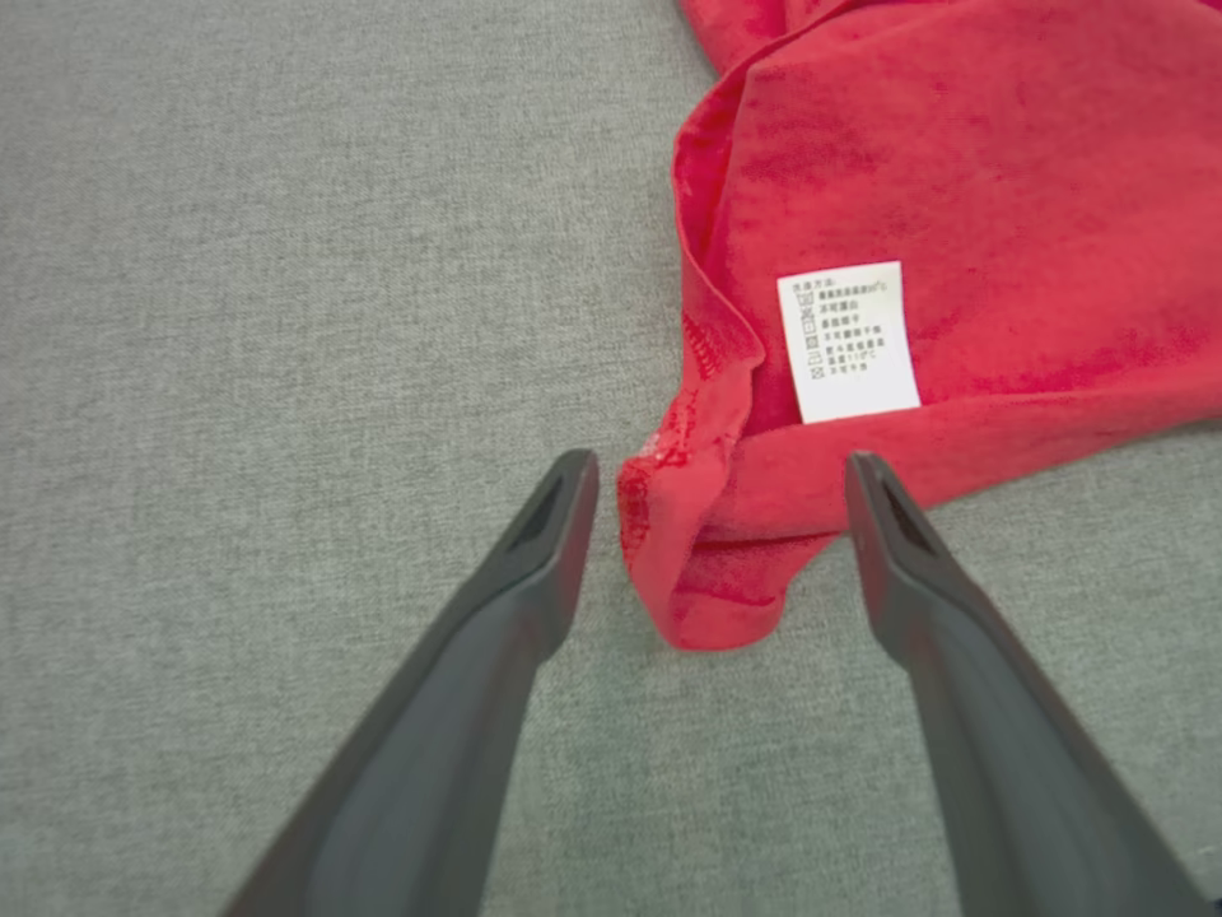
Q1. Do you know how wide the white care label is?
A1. 2.6cm

